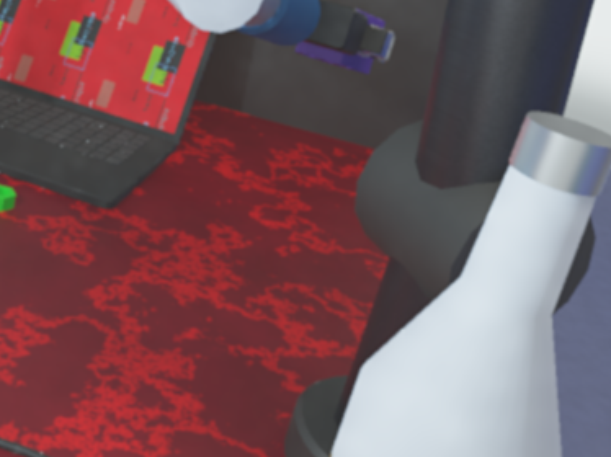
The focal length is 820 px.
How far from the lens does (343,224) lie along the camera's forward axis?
946 mm

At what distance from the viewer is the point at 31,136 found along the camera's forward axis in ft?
2.918

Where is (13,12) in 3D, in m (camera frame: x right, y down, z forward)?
(-0.378, -0.280, 1.015)

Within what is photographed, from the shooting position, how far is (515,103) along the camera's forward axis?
0.430m

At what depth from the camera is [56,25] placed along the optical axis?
39.89 inches

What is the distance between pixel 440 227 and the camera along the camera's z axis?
0.452m

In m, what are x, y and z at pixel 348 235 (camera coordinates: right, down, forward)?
(0.046, 0.007, 0.921)

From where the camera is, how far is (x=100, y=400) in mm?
556

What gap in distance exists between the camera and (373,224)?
509 millimetres

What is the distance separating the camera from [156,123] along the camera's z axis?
1001 mm
